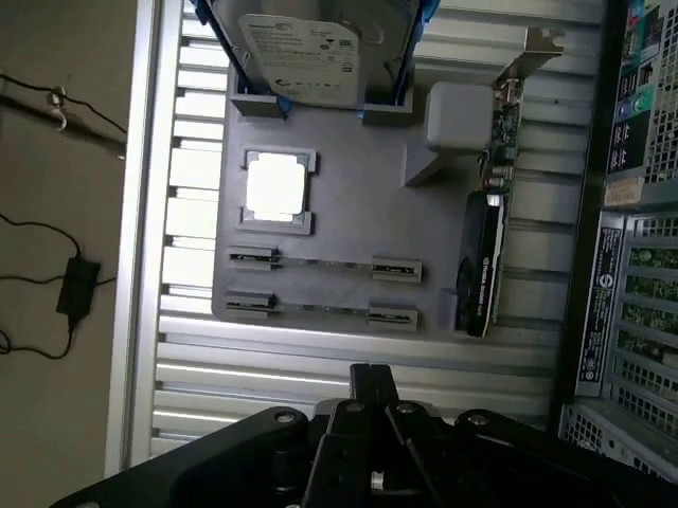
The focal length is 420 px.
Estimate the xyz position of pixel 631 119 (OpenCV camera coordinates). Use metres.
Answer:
(0.203, -0.097, 0.285)

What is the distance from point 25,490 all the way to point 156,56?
4.965 feet

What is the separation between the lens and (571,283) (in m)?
0.314

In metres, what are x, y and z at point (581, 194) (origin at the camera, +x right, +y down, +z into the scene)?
(0.183, -0.049, 0.312)

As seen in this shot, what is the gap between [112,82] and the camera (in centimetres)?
121.4

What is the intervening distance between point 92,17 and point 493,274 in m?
1.452

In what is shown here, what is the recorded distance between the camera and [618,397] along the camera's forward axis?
29.8 centimetres

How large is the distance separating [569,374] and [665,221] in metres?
0.128

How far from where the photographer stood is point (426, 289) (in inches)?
12.81

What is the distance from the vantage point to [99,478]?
4.110 ft

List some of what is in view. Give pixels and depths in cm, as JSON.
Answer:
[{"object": "fixture", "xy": [350, 189], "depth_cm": 32.4}, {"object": "square processor chip", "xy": [275, 185], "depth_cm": 31.2}, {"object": "hard drive", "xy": [307, 48], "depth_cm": 22.7}]

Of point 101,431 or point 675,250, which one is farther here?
point 101,431

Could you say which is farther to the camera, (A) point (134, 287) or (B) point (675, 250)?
(A) point (134, 287)

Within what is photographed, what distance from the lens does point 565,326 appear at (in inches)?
12.52

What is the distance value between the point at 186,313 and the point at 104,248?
103.2 cm

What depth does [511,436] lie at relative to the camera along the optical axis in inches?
3.75

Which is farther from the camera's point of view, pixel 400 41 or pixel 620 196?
pixel 620 196

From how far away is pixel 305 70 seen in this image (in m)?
0.255
